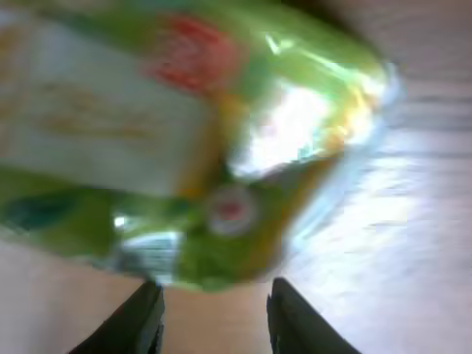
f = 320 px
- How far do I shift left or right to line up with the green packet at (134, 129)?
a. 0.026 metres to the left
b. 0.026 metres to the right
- a
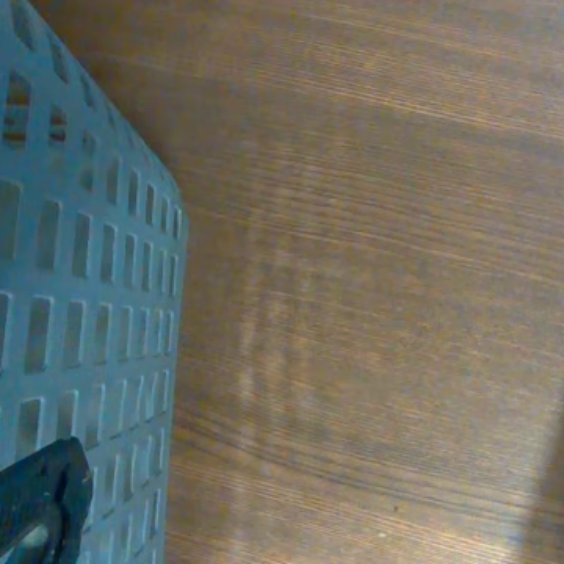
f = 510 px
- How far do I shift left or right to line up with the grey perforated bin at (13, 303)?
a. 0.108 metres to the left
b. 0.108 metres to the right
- a
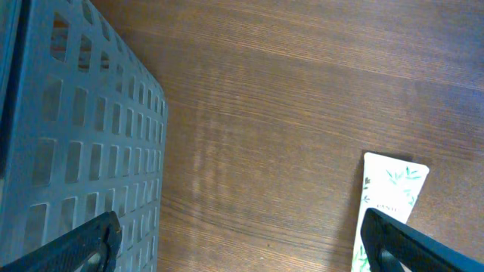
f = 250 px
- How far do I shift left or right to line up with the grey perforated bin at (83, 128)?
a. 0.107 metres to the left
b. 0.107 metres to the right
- a
